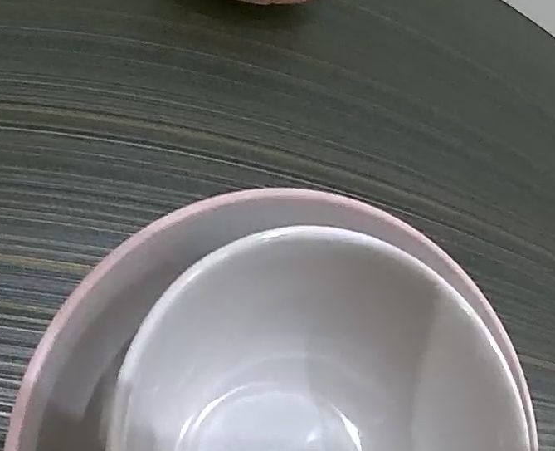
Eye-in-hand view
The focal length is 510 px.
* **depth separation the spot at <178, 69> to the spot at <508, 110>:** 4.1 inches.
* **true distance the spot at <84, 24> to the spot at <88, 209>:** 4.4 inches.
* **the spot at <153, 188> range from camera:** 8.1 inches.
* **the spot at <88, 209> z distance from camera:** 7.6 inches.
